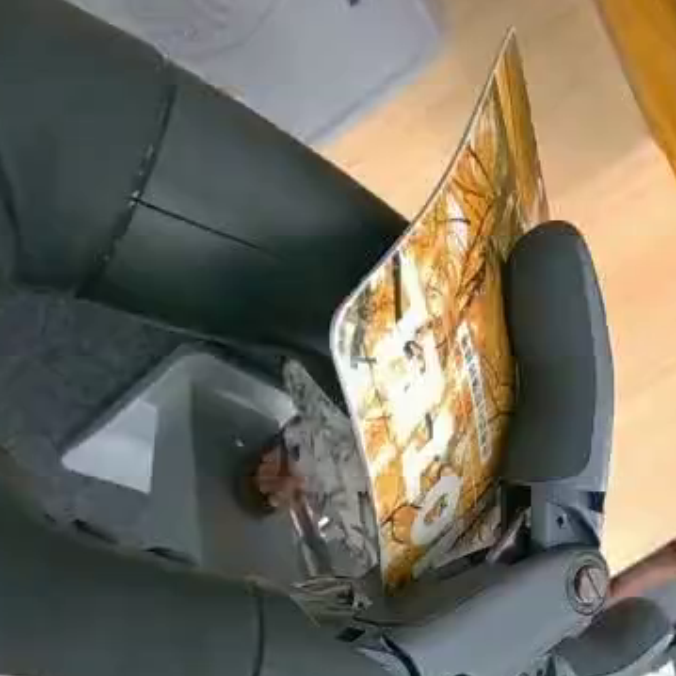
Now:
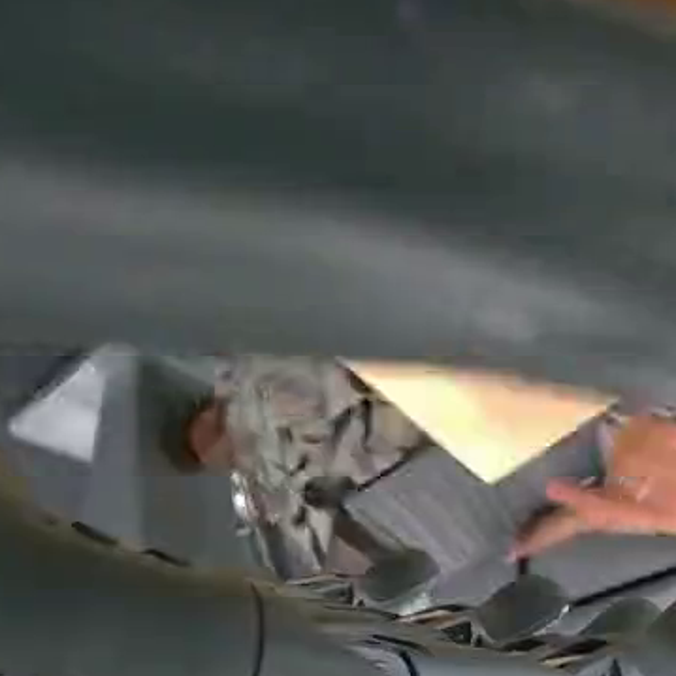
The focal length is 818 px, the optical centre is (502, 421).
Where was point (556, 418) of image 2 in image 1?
out of view
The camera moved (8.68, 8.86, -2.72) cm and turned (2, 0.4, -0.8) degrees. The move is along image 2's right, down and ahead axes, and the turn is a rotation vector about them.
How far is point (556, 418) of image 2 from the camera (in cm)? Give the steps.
In image 1: out of view, so can't triangulate
Estimated depth: about 60.6 cm
